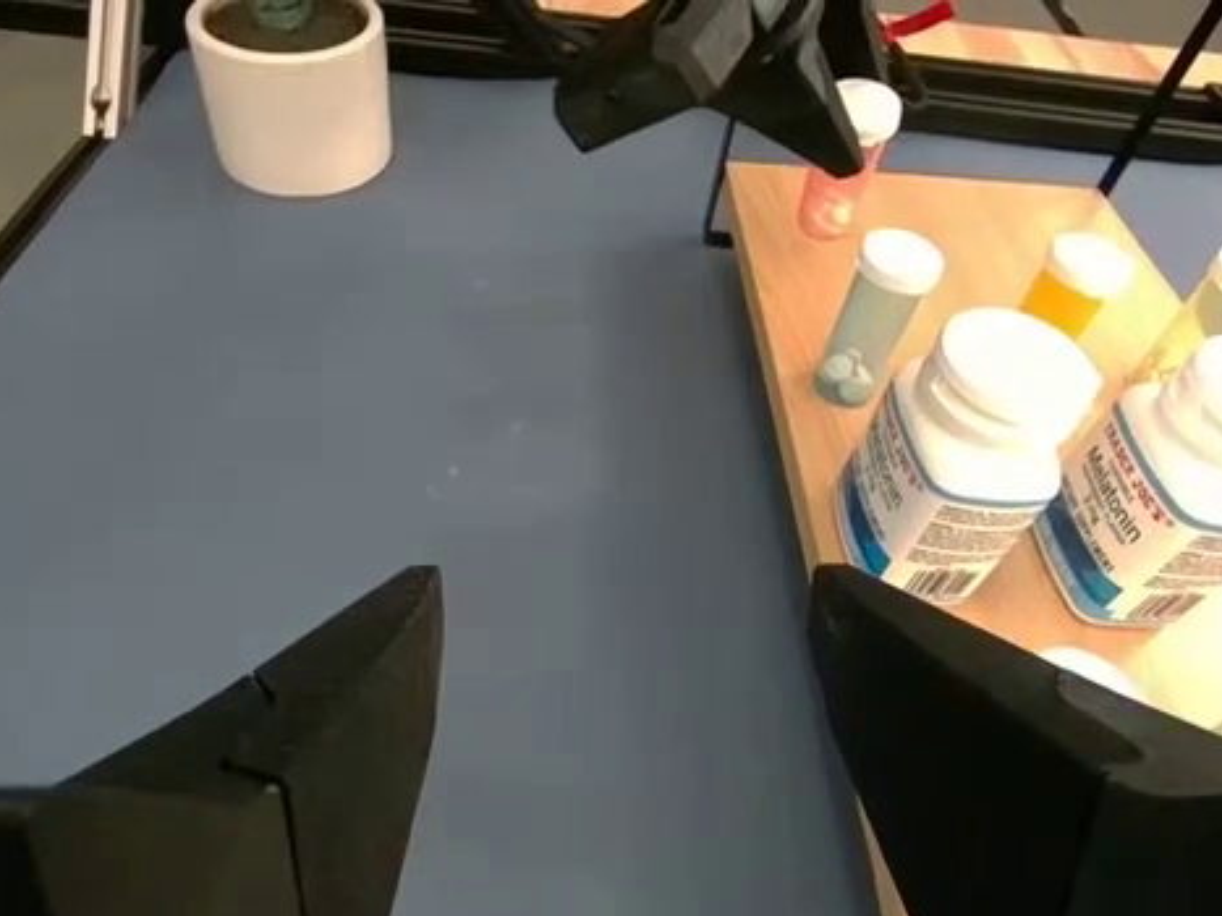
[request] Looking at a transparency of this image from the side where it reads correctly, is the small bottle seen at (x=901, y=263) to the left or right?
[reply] right
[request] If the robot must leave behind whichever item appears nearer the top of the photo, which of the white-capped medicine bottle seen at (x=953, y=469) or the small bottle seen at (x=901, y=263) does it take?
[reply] the white-capped medicine bottle
